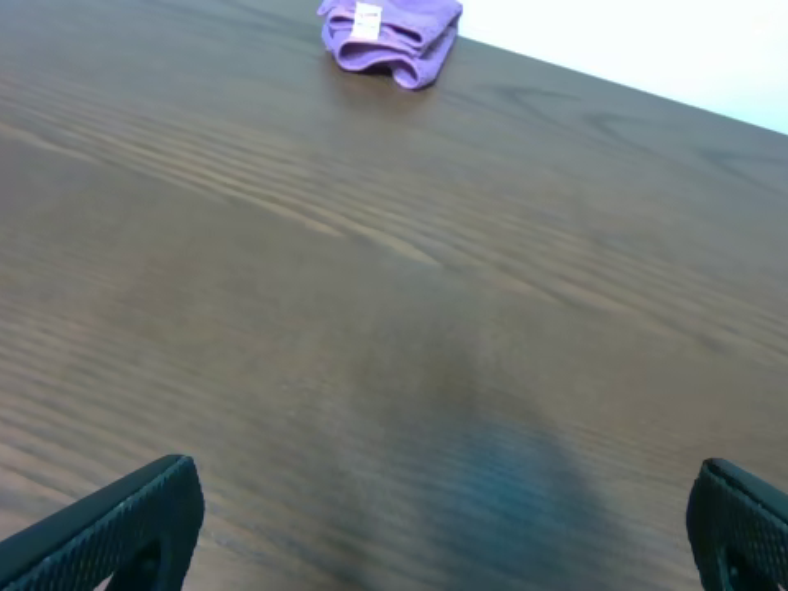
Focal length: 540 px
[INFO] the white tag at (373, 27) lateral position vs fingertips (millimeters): left 54
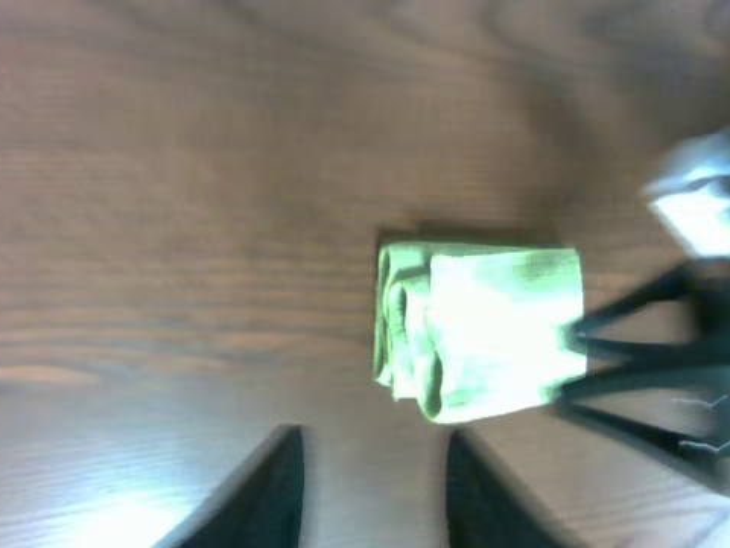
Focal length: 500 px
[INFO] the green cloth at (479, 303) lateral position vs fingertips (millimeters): right 74
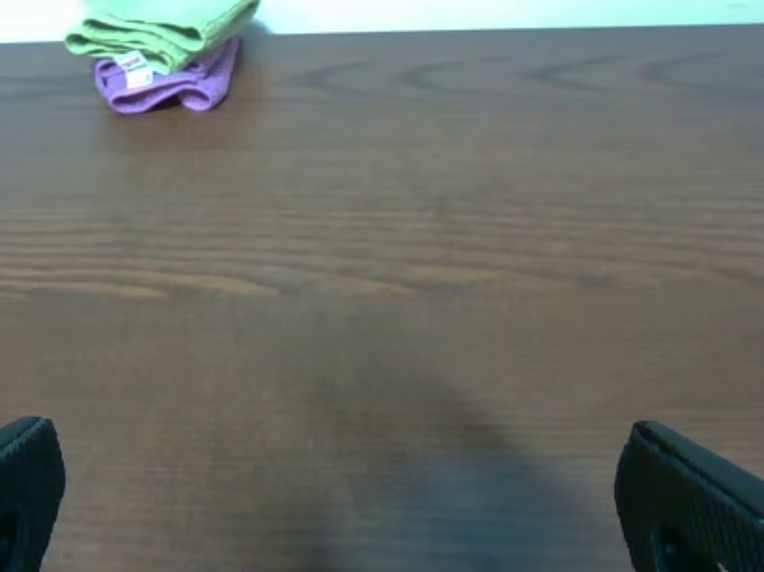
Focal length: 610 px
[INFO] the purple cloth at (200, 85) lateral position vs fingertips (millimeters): left 104
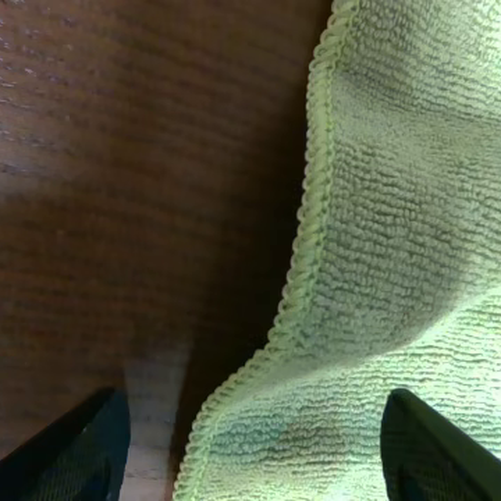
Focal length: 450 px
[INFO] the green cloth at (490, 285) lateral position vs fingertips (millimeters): right 61
